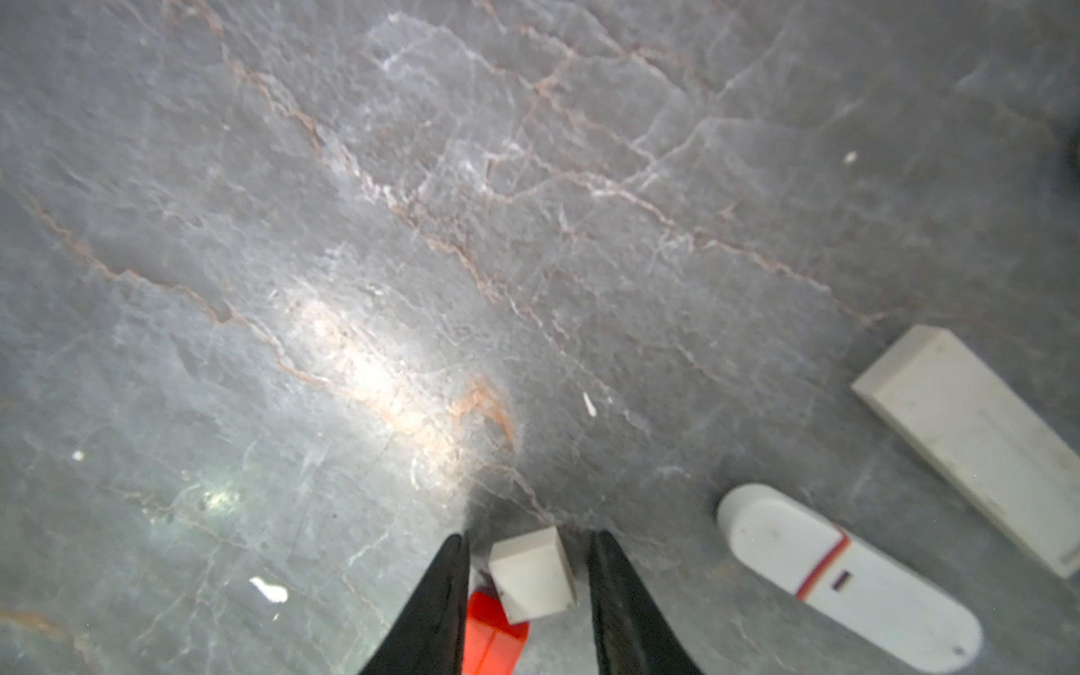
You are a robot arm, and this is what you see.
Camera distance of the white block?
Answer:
Looking through the camera, the white block is about 0.076 m away.
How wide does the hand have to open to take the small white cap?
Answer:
The breadth of the small white cap is about 0.019 m.
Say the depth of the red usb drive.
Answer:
From the lens, the red usb drive is about 0.096 m away.
